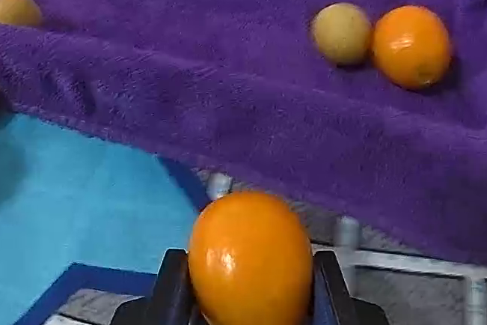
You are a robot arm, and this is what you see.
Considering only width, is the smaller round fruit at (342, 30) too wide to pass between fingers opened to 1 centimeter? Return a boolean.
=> true
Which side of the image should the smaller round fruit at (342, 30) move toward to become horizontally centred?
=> left
